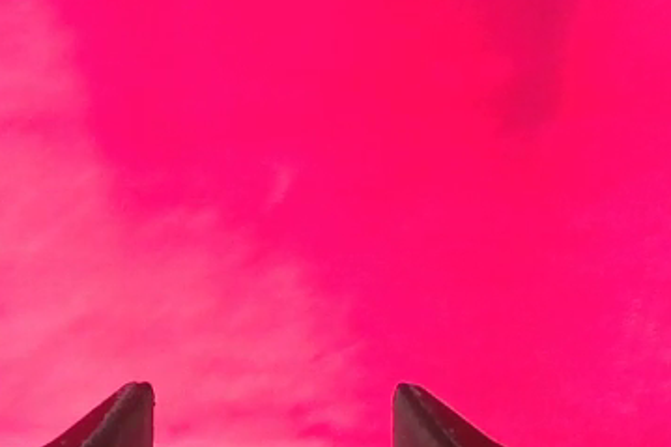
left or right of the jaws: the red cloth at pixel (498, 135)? Confirmed: right.
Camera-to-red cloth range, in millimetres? Maybe 181mm.
